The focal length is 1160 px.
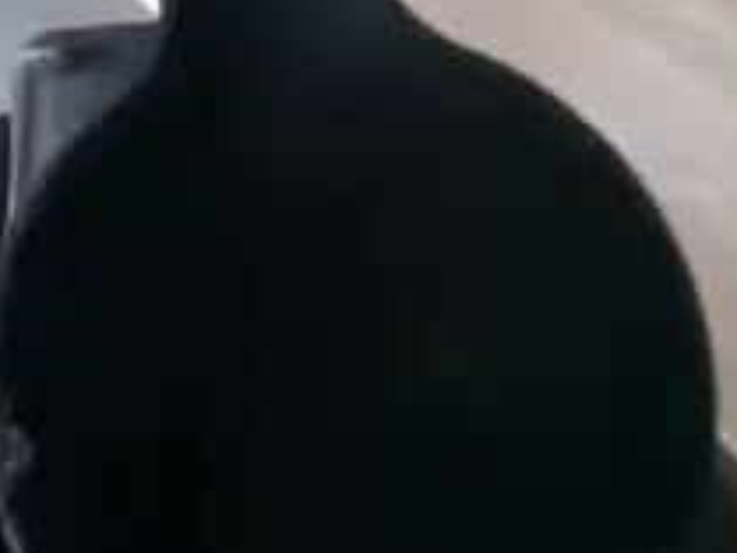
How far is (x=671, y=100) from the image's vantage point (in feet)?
1.68

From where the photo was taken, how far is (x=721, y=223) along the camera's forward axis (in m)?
0.48

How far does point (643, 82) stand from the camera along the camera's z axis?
20.53 inches

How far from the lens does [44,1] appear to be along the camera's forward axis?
5.855 ft

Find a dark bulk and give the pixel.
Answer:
[347,364]
